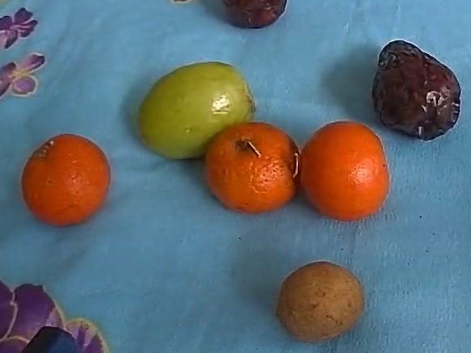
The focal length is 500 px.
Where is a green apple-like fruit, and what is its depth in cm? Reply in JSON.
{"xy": [198, 99], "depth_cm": 19.5}
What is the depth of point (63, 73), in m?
0.26
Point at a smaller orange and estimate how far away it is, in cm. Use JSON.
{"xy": [68, 172], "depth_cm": 18.4}
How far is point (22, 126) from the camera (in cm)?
23.7
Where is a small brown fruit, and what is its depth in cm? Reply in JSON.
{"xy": [319, 303], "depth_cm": 14.3}
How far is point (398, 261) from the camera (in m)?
0.17
